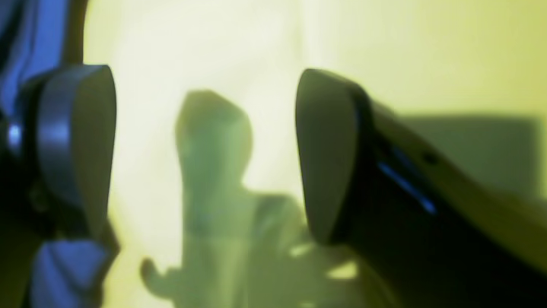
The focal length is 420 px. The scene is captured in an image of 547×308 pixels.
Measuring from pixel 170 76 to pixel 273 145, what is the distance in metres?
0.050

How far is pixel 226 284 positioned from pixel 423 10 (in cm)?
13.0

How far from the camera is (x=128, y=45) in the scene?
0.164m

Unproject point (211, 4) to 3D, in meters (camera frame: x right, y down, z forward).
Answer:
(-0.025, -0.060, 0.162)

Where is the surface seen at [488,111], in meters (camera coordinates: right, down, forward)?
(0.076, -0.016, 0.165)

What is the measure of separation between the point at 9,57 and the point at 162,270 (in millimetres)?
114

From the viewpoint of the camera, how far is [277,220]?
169 mm

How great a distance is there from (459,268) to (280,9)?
0.399 feet

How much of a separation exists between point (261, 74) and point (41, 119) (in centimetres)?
10.2

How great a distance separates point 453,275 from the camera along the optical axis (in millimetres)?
69

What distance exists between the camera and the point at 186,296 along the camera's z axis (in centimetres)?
17.4

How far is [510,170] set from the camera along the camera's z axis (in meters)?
0.167

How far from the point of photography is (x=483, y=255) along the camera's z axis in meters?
0.064

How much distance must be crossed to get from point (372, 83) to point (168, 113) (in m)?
0.080

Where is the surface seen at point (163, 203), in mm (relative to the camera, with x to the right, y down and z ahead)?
(-46, 21, 170)

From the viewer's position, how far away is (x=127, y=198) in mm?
170

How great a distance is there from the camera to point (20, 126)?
0.072m

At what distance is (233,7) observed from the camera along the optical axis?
6.38 inches
